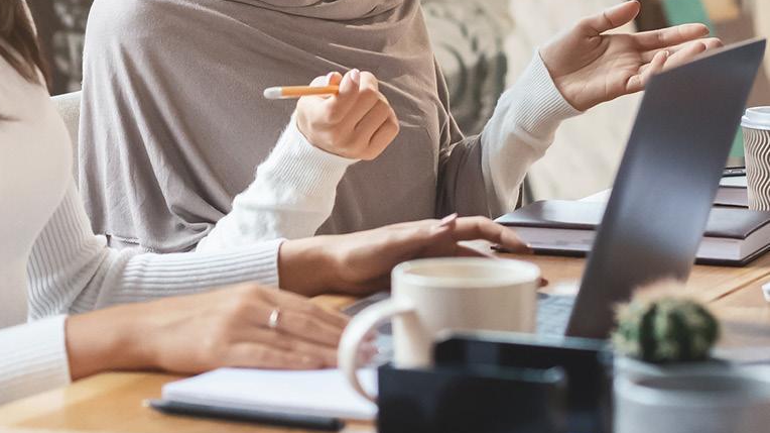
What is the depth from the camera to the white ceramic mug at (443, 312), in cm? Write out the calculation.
Opposite edges: (338, 354), (538, 269)
True span parallel to the image plane ≈ 12.4 cm
Span in pixels = √((538 - 338)² + (354 - 269)²) = 217 px
Focal length ≈ 2750 px
Depth = focal length × true span / span in pixels = 2750 × 12.4 / 217 = 157.1 cm
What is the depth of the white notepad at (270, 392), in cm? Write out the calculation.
Opposite edges: (162, 392), (377, 392)
True span parallel to the image plane ≈ 12.9 cm
Span in pixels = 377 - 162 = 215 px
Depth = focal length × true span / span in pixels = 2750 × 12.9 / 215 = 165.0 cm
